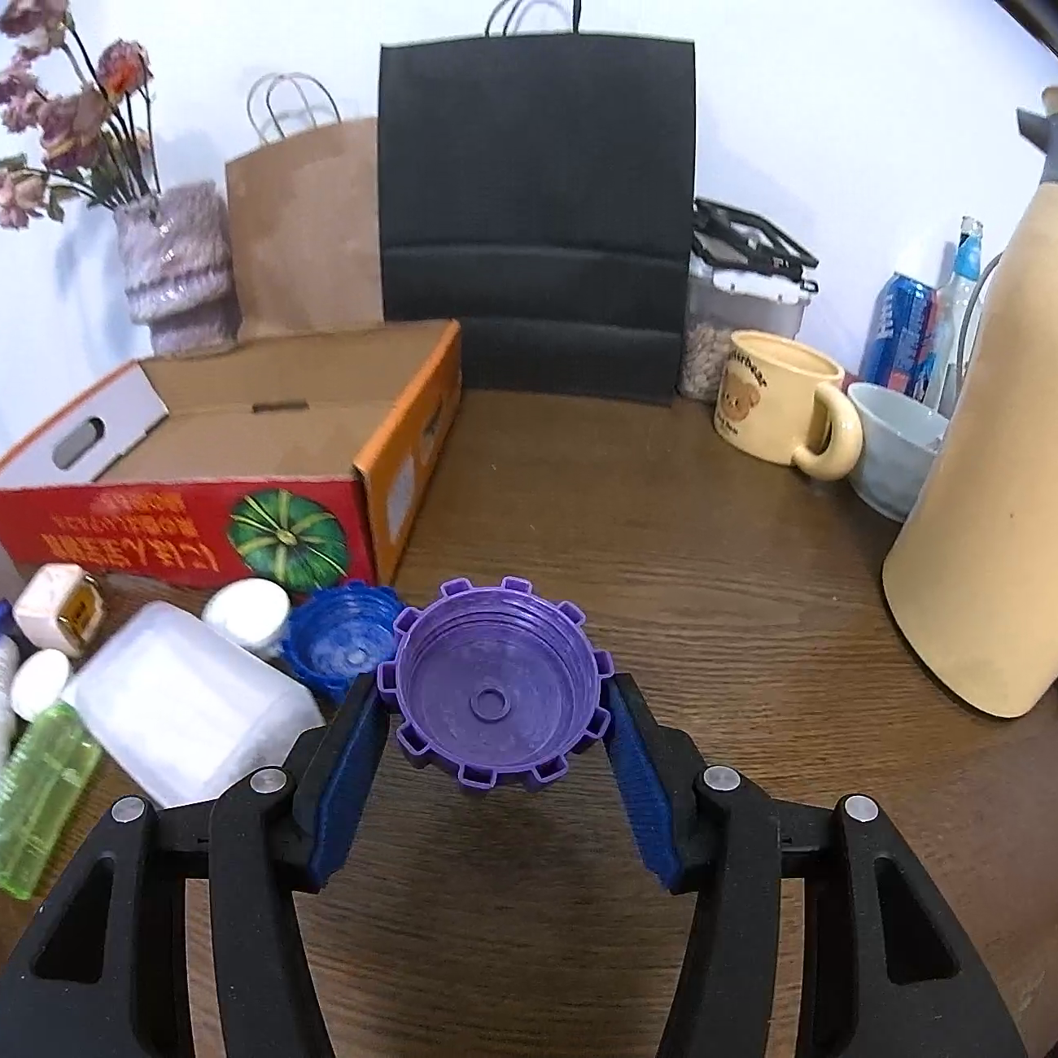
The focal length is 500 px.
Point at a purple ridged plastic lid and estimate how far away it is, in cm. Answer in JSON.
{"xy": [495, 677], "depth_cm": 11.3}
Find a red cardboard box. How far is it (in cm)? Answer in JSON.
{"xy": [282, 461], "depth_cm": 32.5}
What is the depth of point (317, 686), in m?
0.169
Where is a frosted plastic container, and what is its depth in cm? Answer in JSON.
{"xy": [183, 706], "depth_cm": 13.2}
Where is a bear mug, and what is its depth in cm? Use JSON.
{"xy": [784, 409], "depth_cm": 29.5}
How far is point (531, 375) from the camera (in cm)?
39.9
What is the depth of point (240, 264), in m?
0.427
